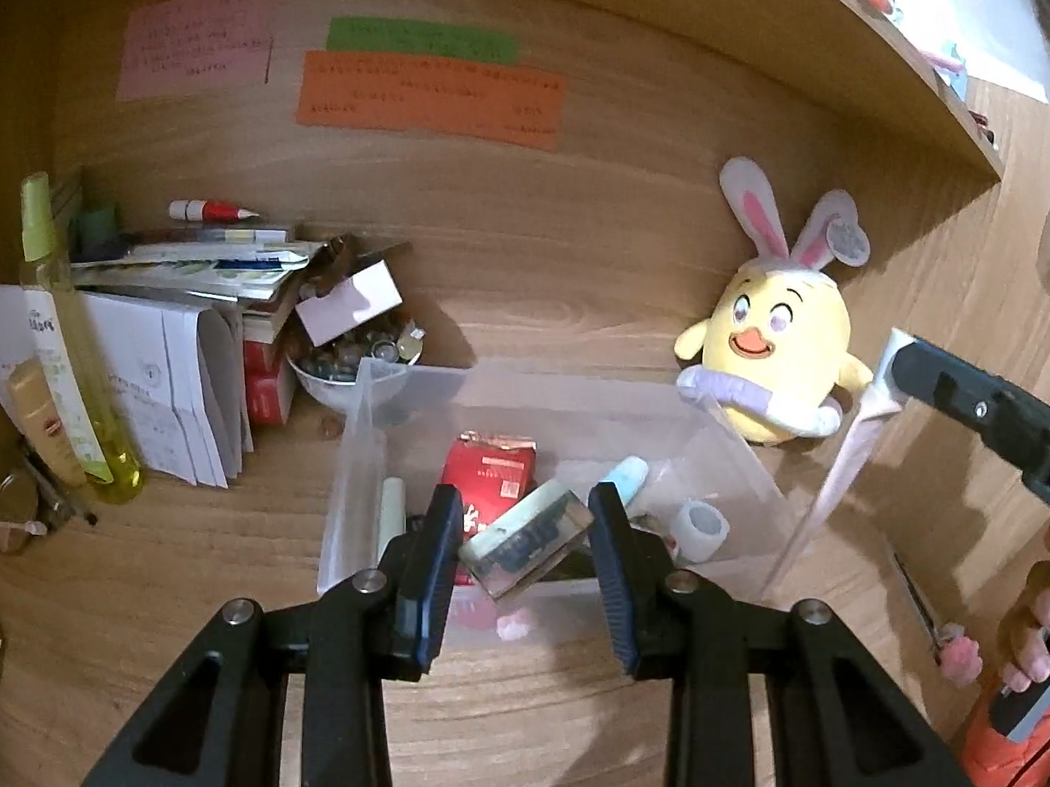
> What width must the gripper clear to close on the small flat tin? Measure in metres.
approximately 0.018 m
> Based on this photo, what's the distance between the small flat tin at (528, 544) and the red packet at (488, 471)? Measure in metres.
approximately 0.178 m
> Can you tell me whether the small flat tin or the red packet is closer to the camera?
the small flat tin
